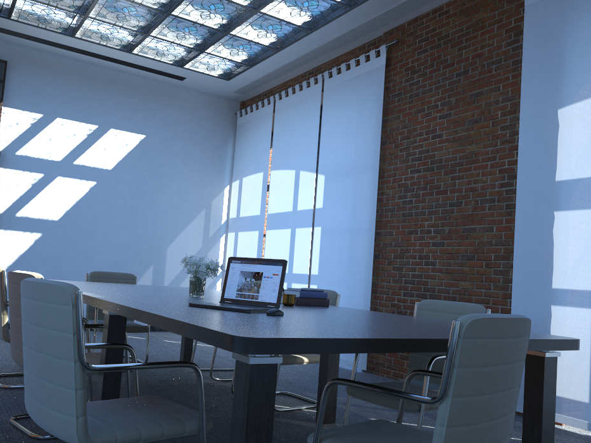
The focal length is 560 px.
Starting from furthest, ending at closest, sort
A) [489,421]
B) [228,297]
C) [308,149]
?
[308,149], [228,297], [489,421]

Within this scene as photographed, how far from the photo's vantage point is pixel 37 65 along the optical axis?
26.6 ft

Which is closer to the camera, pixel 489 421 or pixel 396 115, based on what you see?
pixel 489 421

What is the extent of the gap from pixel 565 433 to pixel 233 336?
348cm

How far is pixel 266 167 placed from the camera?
8644 mm

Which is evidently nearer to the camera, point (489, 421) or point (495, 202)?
point (489, 421)

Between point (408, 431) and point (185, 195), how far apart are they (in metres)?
7.43

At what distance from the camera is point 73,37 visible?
760 cm

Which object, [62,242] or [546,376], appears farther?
[62,242]

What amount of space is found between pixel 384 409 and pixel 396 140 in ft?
10.2

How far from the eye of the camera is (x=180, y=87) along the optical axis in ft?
30.4

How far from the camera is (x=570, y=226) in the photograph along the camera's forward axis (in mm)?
4420

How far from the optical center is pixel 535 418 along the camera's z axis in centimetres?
256

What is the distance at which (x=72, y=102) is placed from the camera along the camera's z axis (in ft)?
27.4

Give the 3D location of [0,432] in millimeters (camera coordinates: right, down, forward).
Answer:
(-1679, 1201, 3158)

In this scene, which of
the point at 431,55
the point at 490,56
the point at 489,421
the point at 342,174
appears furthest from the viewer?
the point at 342,174

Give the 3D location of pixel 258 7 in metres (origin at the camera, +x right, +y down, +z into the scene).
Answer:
(-0.42, -2.42, 6.41)

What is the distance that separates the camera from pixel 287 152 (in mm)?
8189

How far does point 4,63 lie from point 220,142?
3386mm

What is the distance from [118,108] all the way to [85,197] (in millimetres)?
1474

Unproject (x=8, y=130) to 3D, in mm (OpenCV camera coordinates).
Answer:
(-3997, -1265, 7857)

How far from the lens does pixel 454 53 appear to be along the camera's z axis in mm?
5779

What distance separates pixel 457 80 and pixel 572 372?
2987 millimetres
